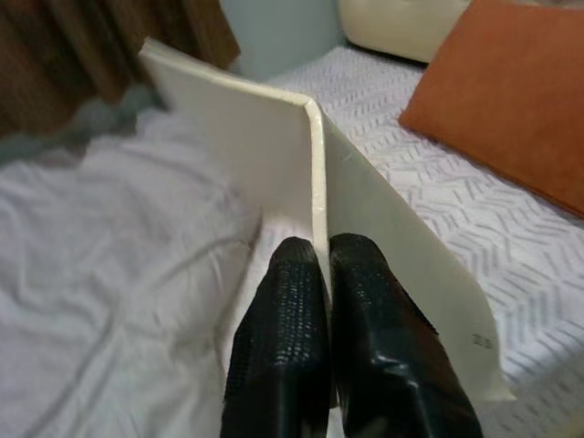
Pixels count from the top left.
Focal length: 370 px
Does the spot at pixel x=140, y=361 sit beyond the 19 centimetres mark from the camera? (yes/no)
Yes
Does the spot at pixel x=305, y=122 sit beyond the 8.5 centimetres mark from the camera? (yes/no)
Yes
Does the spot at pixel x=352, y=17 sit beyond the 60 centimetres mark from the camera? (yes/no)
Yes
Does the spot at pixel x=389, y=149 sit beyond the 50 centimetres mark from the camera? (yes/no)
Yes
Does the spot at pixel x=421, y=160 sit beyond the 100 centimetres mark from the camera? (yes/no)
No
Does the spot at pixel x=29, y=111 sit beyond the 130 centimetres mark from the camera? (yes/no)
No
